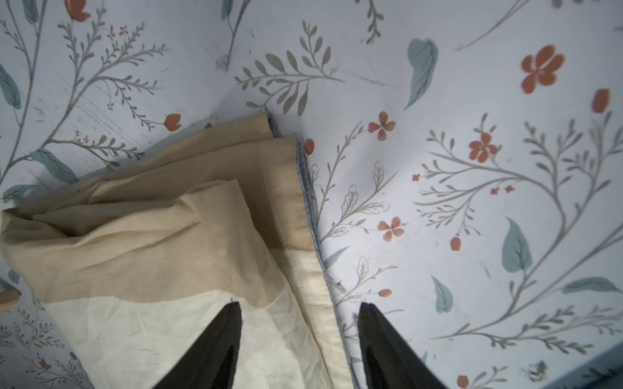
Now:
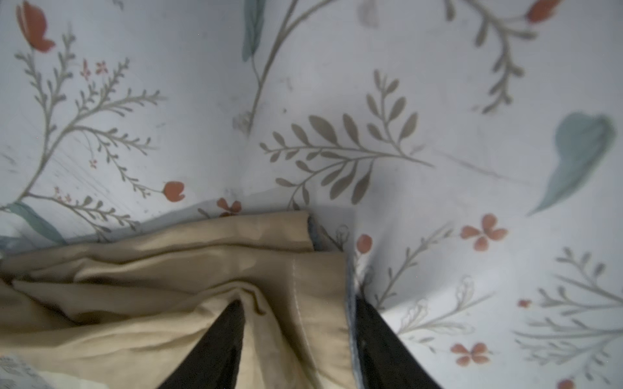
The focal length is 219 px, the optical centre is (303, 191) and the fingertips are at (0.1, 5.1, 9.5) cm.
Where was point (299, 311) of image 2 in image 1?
[267, 187]
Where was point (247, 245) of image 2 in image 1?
[226, 145]
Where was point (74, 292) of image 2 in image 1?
[89, 206]
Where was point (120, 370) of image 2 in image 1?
[125, 271]
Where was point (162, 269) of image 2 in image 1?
[160, 181]
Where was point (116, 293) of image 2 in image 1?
[122, 204]
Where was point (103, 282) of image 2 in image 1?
[113, 201]
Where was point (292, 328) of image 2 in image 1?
[263, 209]
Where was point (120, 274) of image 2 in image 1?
[128, 185]
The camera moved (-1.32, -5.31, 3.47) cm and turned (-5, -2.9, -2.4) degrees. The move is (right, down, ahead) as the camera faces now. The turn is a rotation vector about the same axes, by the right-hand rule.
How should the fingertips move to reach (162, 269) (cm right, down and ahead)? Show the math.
Same point in image 1: (160, 181)
Lens distortion: small
With the camera's turn undone = (160, 181) rotated by (5, 2.9, 2.4) degrees = (175, 157)
Parallax in y = 157 - 269 = -112 px
Pixels from centre = 157 - 191 = -34 px
Depth = (focal length × move down - pixels from centre × move ahead) / parallax = (219 × (-5.31) - (-34) × 3.47) / (-112) = (-1162.89 - (-117.98)) / (-112) = -1044.91 / (-112) = 9.3 cm
Right of the camera ≈ -6.0 cm
Down from the camera ≈ 3.1 cm
From the fingertips = (right, down, depth) - fingertips = (-6.0, 3.1, 9.3) - (0.1, 5.1, 9.5) = (-6.1, -2.0, -0.2) cm
Between the fingers? no
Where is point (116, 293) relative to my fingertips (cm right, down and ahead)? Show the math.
Same point in image 1: (122, 204)
Lens distortion: small
With the camera's turn undone = (122, 204) rotated by (5, 2.9, 2.4) degrees = (140, 178)
Parallax in y = 178 - 293 = -115 px
Pixels from centre = 178 - 191 = -13 px
Depth = (focal length × move down - pixels from centre × move ahead) / parallax = (219 × (-5.31) - (-13) × 3.47) / (-115) = (-1162.89 - (-45.11)) / (-115) = -1117.78 / (-115) = 9.7 cm
Right of the camera ≈ -8.3 cm
Down from the camera ≈ 4.2 cm
From the fingertips = (right, down, depth) - fingertips = (-8.3, 4.2, 9.7) - (0.1, 5.1, 9.5) = (-8.4, -0.9, 0.2) cm
Between the fingers? no
